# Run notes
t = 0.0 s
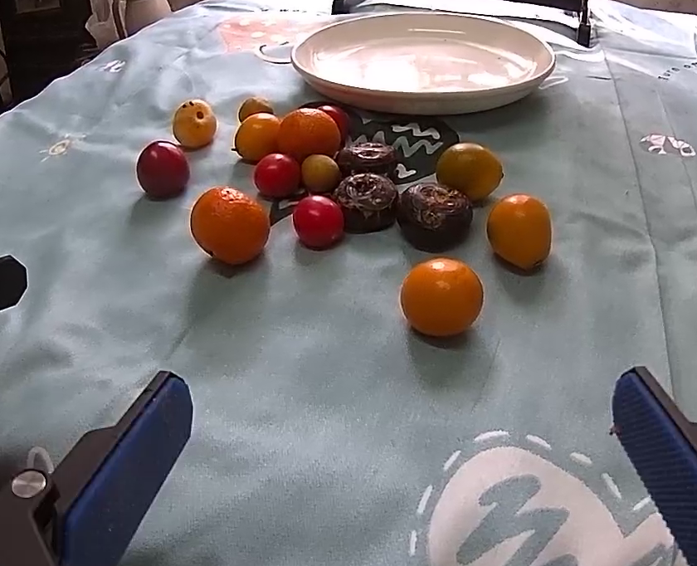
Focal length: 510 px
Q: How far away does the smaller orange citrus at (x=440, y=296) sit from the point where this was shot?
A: 22.9 centimetres
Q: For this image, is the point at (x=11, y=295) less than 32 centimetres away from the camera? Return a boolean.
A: true
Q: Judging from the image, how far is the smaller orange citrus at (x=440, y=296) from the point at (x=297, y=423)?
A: 8.6 centimetres
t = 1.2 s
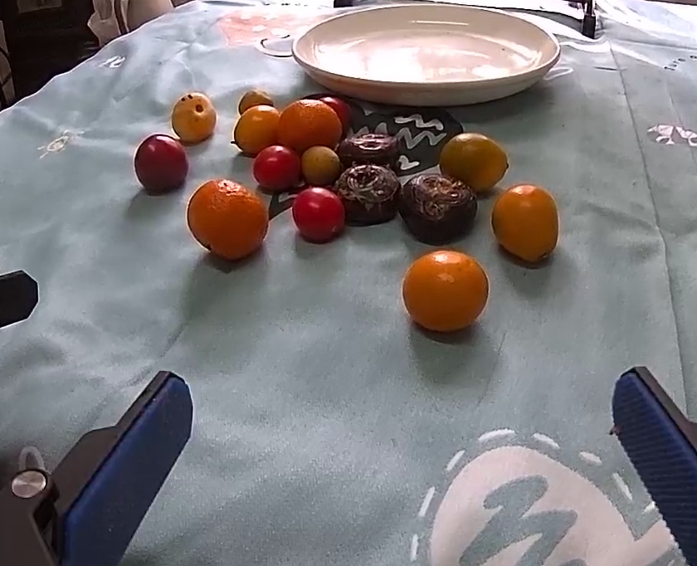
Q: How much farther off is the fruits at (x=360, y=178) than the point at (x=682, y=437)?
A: 22.3 centimetres
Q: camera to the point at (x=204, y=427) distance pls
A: 20.3 centimetres
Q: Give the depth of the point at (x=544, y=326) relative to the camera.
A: 22.8 centimetres
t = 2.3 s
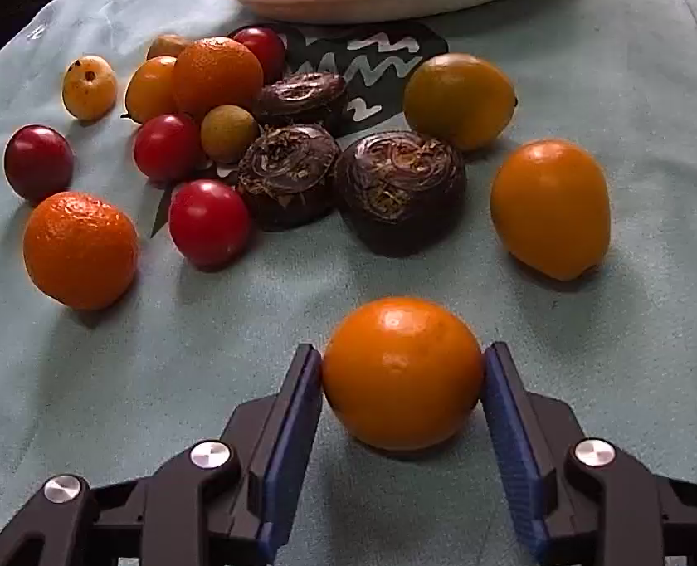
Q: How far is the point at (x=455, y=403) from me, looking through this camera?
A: 11.0 centimetres
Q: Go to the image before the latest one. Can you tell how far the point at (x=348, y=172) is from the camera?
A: 31.0 centimetres
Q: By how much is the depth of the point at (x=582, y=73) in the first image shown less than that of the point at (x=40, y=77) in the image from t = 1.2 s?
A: 114.6 centimetres
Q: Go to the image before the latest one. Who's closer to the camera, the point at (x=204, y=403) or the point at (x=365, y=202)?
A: the point at (x=204, y=403)
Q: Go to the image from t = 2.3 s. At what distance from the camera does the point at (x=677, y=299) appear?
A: 12.8 centimetres
